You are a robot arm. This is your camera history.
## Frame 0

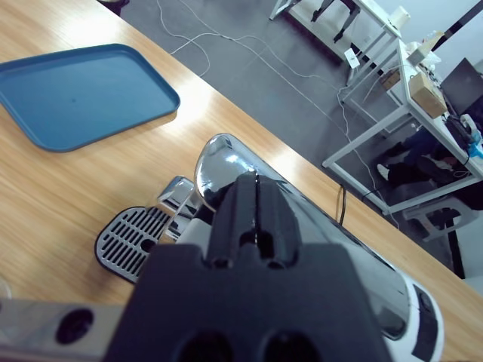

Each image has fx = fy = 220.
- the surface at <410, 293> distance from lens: 15.6 cm
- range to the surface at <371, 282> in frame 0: 14.1 cm
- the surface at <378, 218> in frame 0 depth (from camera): 56.8 cm
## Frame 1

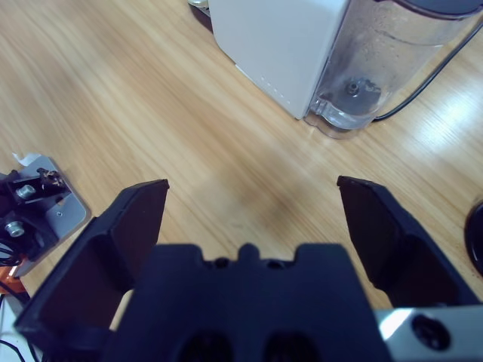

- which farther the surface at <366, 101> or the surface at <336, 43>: the surface at <366, 101>
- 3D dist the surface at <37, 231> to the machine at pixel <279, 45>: 33.0 cm
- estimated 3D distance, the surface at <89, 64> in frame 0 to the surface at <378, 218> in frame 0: 68.8 cm
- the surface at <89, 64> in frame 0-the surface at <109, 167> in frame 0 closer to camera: the surface at <109, 167> in frame 0
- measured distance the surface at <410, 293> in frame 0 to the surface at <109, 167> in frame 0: 36.2 cm
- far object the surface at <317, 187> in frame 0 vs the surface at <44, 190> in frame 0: the surface at <317, 187> in frame 0
